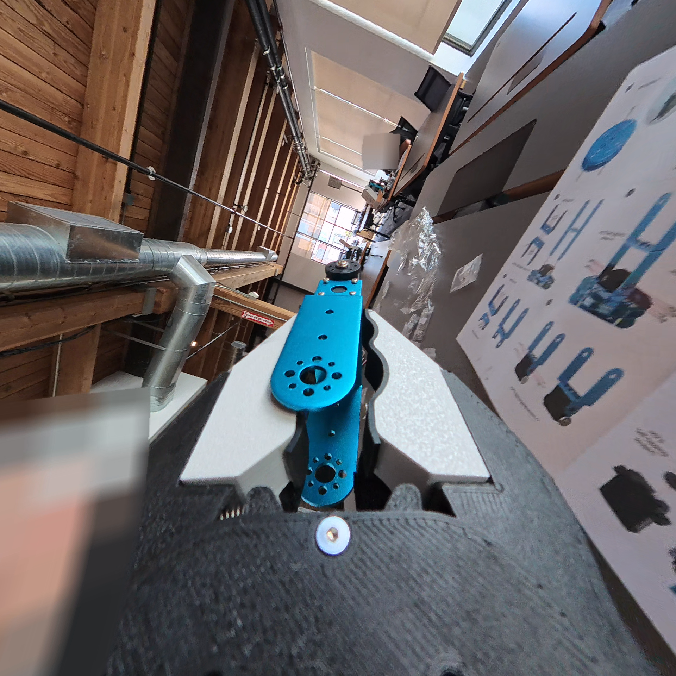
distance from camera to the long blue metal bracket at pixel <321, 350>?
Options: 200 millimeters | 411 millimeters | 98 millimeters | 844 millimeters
98 millimeters
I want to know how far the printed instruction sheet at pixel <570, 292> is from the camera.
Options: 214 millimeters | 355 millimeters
214 millimeters
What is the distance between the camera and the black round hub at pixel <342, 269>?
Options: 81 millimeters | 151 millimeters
151 millimeters
